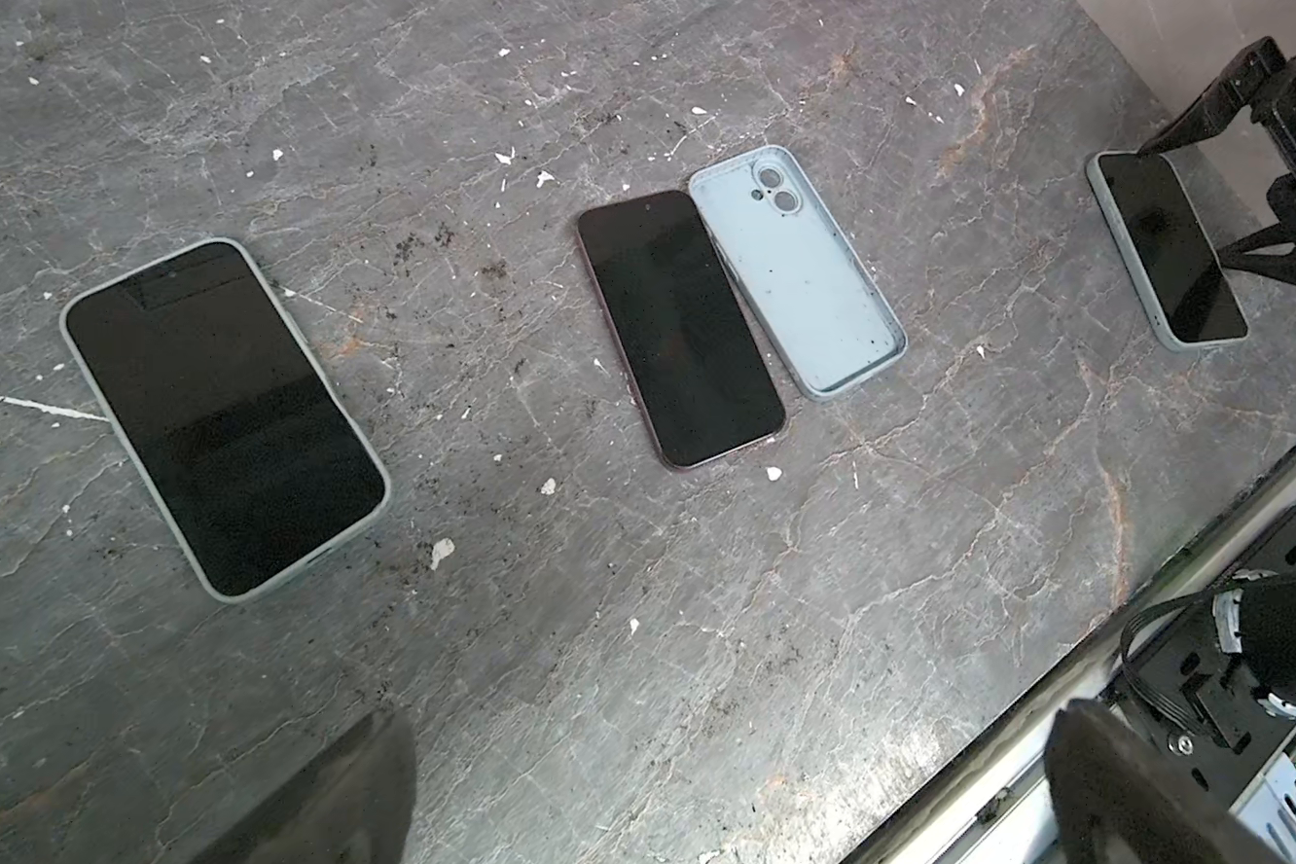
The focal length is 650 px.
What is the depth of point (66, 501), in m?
0.262
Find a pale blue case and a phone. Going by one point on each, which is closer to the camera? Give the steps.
Pale blue case: pixel (805, 282), depth ≈ 38.8 cm
Phone: pixel (253, 456), depth ≈ 27.5 cm
Compare the depths: 27.5 < 38.8
Closer to the camera: phone
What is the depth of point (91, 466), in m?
0.269
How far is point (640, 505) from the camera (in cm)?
31.7
